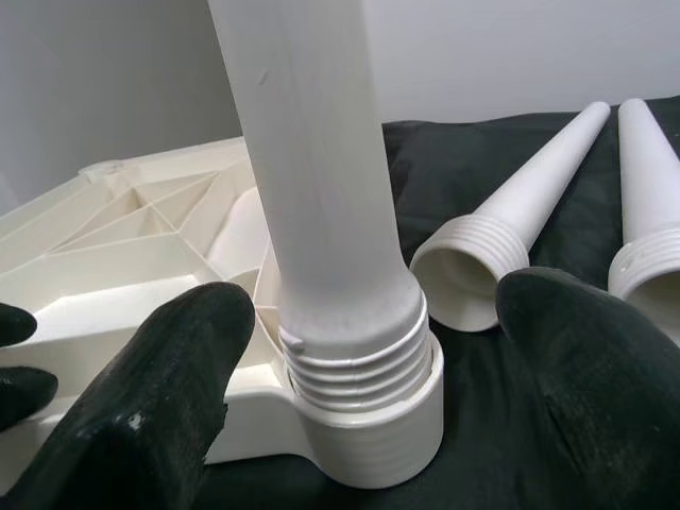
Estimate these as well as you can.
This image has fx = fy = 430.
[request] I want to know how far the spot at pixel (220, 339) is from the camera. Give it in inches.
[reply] 3.2in
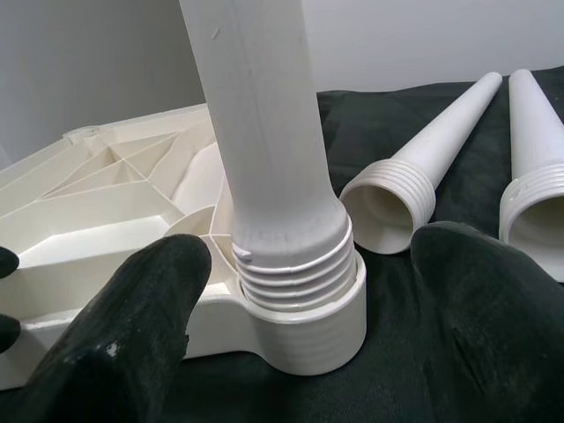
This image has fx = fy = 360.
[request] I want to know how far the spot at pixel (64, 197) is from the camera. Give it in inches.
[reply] 11.1in
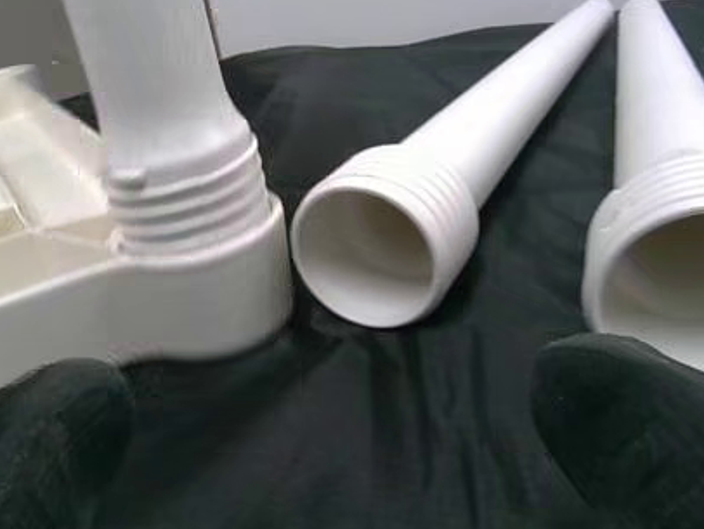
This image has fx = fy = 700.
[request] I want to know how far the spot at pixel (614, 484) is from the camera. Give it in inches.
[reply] 3.3in
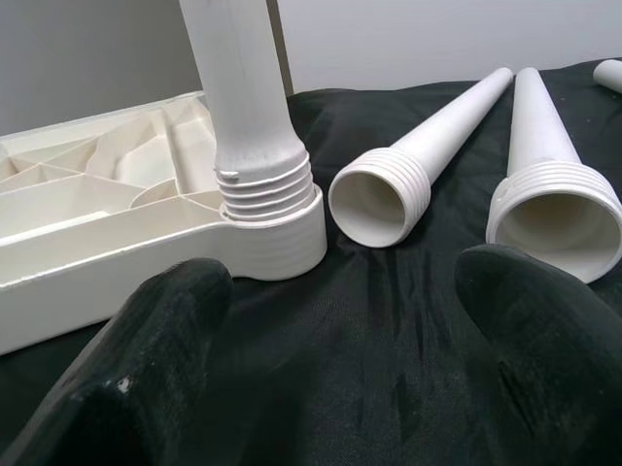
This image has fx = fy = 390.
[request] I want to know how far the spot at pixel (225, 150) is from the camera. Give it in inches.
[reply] 6.8in
